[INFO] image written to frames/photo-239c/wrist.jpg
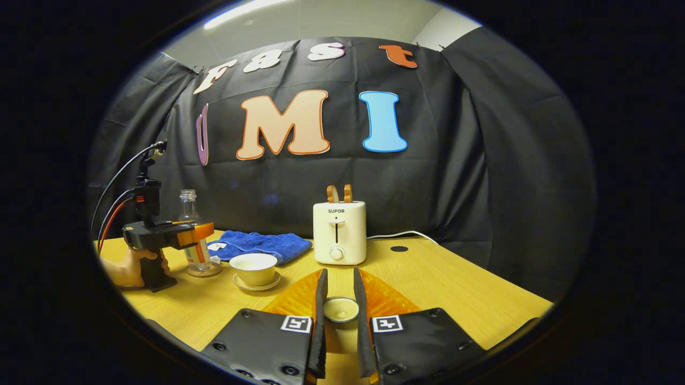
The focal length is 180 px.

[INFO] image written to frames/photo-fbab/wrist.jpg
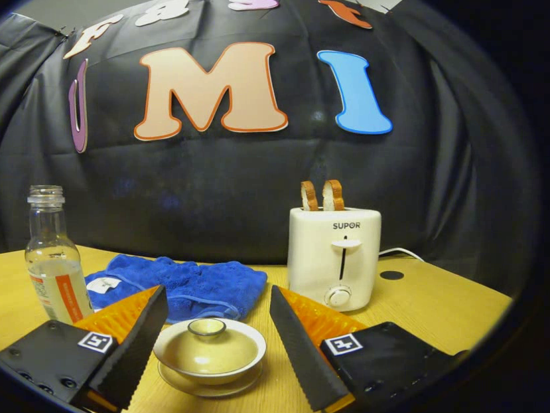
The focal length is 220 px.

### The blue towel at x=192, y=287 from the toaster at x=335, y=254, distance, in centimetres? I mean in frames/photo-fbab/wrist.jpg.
21.8 centimeters.

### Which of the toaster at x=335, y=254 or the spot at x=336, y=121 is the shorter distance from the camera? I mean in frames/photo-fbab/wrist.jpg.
The toaster at x=335, y=254.

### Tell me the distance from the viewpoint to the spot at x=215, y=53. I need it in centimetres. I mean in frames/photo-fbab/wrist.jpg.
41.5 centimeters.

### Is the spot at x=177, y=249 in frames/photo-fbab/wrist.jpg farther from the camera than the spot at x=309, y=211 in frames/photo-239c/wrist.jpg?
No.

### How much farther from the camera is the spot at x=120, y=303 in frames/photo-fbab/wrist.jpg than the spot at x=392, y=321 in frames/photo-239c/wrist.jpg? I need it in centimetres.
3.0 centimeters.

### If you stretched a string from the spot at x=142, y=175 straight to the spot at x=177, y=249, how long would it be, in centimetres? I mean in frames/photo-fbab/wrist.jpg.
23.8 centimeters.

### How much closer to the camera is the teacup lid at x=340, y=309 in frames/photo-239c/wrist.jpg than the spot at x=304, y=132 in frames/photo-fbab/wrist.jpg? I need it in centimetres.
37.1 centimeters.

